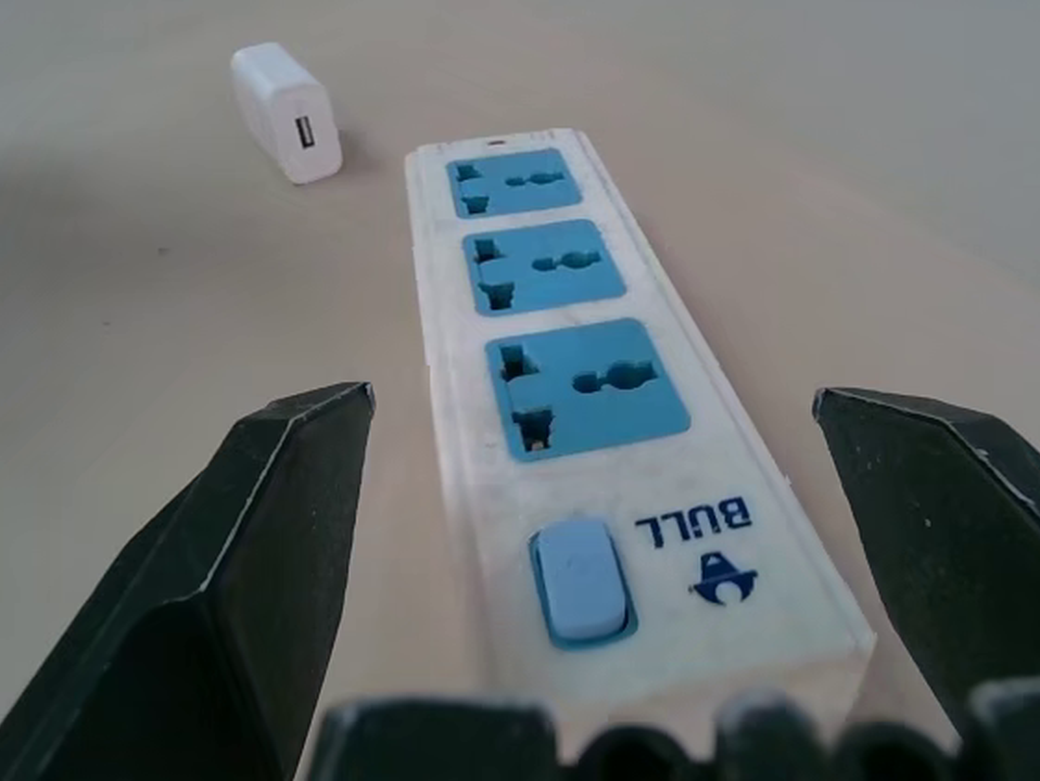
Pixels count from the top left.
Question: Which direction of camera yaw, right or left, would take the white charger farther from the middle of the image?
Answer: Right.

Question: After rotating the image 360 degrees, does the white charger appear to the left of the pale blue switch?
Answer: Yes.

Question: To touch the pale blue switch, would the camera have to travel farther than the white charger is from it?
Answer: No.

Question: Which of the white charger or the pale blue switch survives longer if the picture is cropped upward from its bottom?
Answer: The white charger.

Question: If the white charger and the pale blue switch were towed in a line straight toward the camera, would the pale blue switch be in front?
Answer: Yes.

